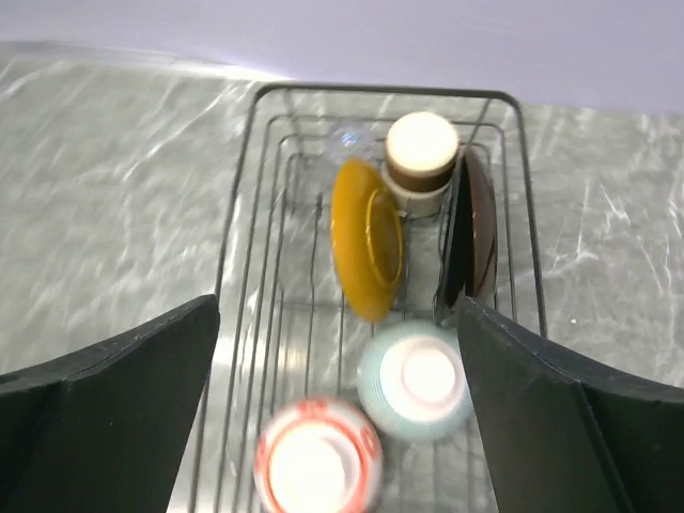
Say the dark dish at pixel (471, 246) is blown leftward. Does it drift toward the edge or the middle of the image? the middle
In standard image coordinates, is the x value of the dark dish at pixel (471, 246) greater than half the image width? yes
